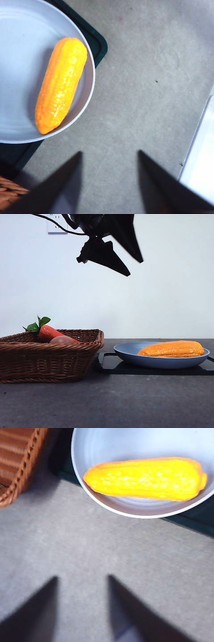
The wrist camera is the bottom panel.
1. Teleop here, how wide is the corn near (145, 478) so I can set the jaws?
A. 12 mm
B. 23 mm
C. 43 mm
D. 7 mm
C.
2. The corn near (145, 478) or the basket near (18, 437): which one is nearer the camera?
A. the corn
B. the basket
A.
